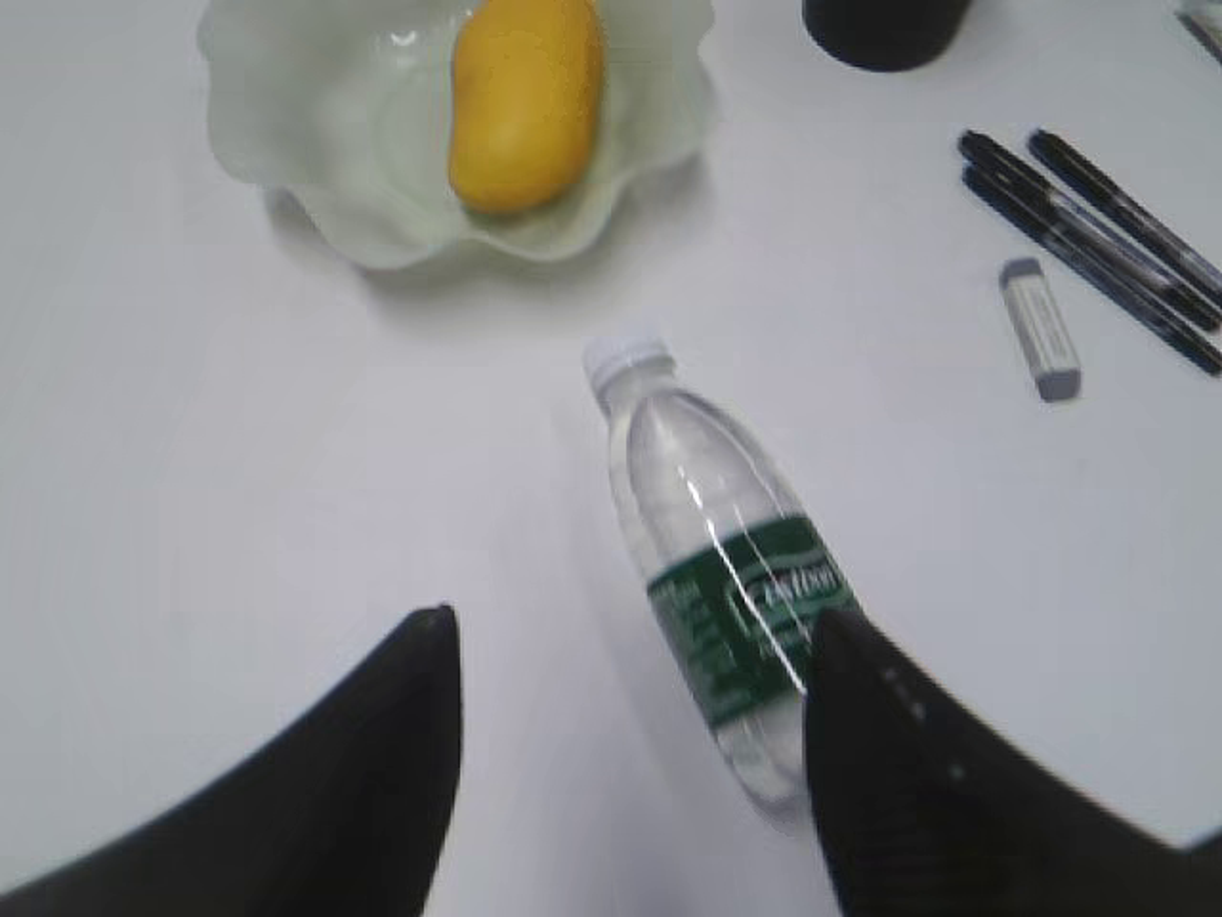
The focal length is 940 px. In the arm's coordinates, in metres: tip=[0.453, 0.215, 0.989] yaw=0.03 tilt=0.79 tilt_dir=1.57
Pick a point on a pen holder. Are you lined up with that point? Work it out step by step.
Pen holder: pixel (888, 37)
Where the gripper would land if lowered straight down: (603, 789)
Gap right in the image: about 0.131 m
Gap up in the image: about 0.332 m
Image right, in the arm's axes = (cos(yaw), sin(yaw)) = (cos(0.03), sin(0.03)) = (1.000, 0.030)
Image up, in the arm's axes = (-sin(yaw), cos(yaw)) = (-0.030, 1.000)
Move = gap right * image right + gap up * image up = 0.131 * (1.000, 0.030) + 0.332 * (-0.030, 1.000) = (0.121, 0.336) m
Goal = tip + move = (0.453, 0.215) + (0.121, 0.336) = (0.574, 0.551) m
Length of the move = sqrt(0.121^2 + 0.336^2) = 0.357 m
Lined up (within 0.02 m)? 0.357 >= 0.02, so no
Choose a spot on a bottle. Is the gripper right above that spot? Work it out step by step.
Bottle: pixel (736, 564)
Where the gripper would land if lowered straight down: (603, 789)
Gap right in the image: about 0.041 m
Gap up in the image: about 0.064 m
Image right, in the arm's axes = (cos(yaw), sin(yaw)) = (cos(0.03), sin(0.03)) = (1.000, 0.030)
Image up, in the arm's axes = (-sin(yaw), cos(yaw)) = (-0.030, 1.000)
Move = gap right * image right + gap up * image up = 0.041 * (1.000, 0.030) + 0.064 * (-0.030, 1.000) = (0.039, 0.065) m
Goal = tip + move = (0.453, 0.215) + (0.039, 0.065) = (0.492, 0.280) m
Length of the move = sqrt(0.039^2 + 0.065^2) = 0.076 m
Lined up (within 0.02 m)? 0.076 >= 0.02, so no
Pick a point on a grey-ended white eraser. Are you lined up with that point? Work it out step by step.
Grey-ended white eraser: pixel (1037, 319)
Where the gripper would land if lowered straight down: (603, 789)
Gap right in the image: about 0.174 m
Gap up in the image: about 0.179 m
Image right, in the arm's axes = (cos(yaw), sin(yaw)) = (cos(0.03), sin(0.03)) = (1.000, 0.030)
Image up, in the arm's axes = (-sin(yaw), cos(yaw)) = (-0.030, 1.000)
Move = gap right * image right + gap up * image up = 0.174 * (1.000, 0.030) + 0.179 * (-0.030, 1.000) = (0.169, 0.184) m
Goal = tip + move = (0.453, 0.215) + (0.169, 0.184) = (0.622, 0.399) m
Length of the move = sqrt(0.169^2 + 0.184^2) = 0.250 m
Lined up (within 0.02 m)? 0.250 >= 0.02, so no
